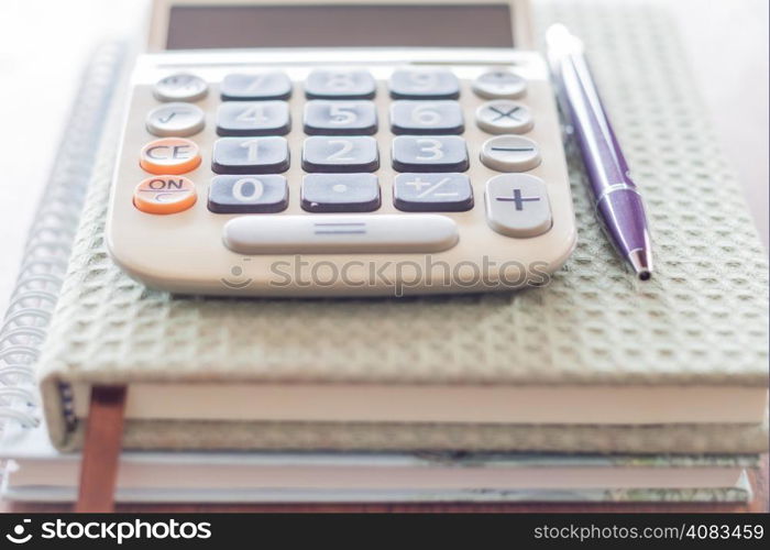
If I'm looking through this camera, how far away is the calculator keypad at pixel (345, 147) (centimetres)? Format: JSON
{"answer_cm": 34.9}
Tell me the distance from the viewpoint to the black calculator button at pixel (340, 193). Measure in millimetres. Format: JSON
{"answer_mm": 337}
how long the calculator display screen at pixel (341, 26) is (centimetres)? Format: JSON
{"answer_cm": 9.1}
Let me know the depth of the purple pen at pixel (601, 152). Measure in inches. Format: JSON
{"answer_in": 14.3}
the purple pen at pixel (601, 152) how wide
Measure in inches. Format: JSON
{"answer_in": 0.4}
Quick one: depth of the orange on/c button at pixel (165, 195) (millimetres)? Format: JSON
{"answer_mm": 337}
